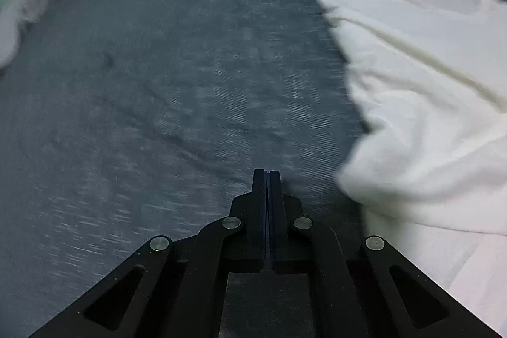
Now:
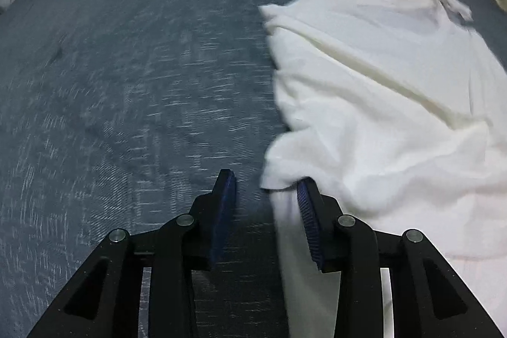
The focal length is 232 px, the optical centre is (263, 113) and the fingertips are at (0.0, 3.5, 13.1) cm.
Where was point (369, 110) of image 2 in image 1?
[434, 100]
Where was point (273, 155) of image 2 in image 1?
[360, 151]
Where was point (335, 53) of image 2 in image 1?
[396, 43]
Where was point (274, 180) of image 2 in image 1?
[360, 176]
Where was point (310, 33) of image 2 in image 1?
[371, 24]
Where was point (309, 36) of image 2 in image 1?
[371, 27]
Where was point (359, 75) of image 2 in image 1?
[421, 65]
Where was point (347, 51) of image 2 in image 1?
[406, 40]
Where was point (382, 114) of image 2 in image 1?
[445, 103]
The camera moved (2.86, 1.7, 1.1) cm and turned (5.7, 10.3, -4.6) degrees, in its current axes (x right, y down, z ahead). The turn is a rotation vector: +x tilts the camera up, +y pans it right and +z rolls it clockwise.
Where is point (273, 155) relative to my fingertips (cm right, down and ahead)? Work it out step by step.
Same point in image 1: (360, 151)
Lens distortion: too large to triangulate
Depth by eye ≈ 13.9 cm
Right of the camera = (x - centre x) · depth / focal length = (273 - 263) · 13.9 / 232 = 0.6 cm
Down from the camera = (y - centre y) · depth / focal length = (155 - 113) · 13.9 / 232 = 2.5 cm
From the fingertips = (right, down, depth) - fingertips = (0.6, 2.5, 13.9) - (0.0, 3.5, 13.1) = (0.6, -1.0, 0.8) cm
Would closing now pinch that exact spot? maybe
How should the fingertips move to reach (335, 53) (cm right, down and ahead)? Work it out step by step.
Same point in image 1: (396, 43)
Lens distortion: too large to triangulate
Depth by eye ≈ 19.3 cm
Right of the camera ≈ 6.4 cm
Down from the camera ≈ -5.3 cm
From the fingertips = (right, down, depth) - fingertips = (6.4, -5.3, 19.3) - (0.0, 3.5, 13.1) = (6.4, -8.8, 6.2) cm
Would closing now pinch that exact spot? no
